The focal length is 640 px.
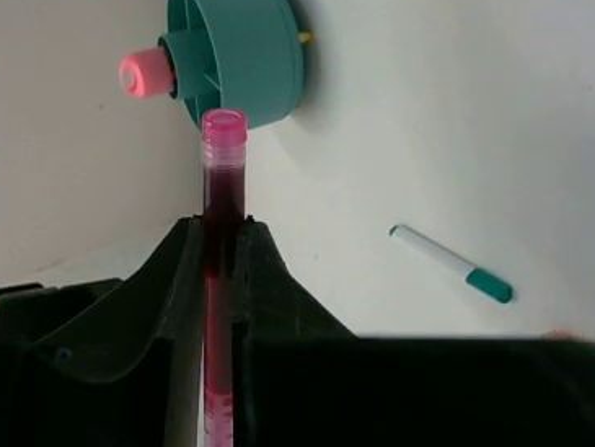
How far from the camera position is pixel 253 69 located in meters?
0.532

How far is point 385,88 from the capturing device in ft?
1.566

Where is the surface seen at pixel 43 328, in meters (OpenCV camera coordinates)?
(-0.107, 0.044, 0.266)

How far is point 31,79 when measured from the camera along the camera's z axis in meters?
0.794

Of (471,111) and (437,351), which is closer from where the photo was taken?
(437,351)

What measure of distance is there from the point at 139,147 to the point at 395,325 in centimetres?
53.6

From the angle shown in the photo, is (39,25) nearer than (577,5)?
No

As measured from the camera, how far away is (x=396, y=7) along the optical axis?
43.3cm

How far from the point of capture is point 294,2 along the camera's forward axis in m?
0.566

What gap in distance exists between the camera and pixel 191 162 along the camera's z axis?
102.0 cm

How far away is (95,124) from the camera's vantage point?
0.887 m

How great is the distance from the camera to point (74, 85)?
0.829 meters

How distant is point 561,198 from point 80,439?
0.348 meters

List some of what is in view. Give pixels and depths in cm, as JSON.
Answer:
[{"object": "teal cap", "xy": [489, 286], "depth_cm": 42.9}, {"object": "fat pink marker", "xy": [147, 72], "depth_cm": 54.5}, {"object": "teal organiser cup", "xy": [240, 51], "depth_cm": 52.1}]

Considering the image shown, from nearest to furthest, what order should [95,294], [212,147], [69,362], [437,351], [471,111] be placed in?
[437,351], [69,362], [212,147], [95,294], [471,111]

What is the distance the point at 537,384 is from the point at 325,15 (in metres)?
0.520

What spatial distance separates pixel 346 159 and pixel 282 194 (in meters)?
0.181

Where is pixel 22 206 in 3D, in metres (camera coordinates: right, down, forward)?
(-0.409, -0.025, 0.919)
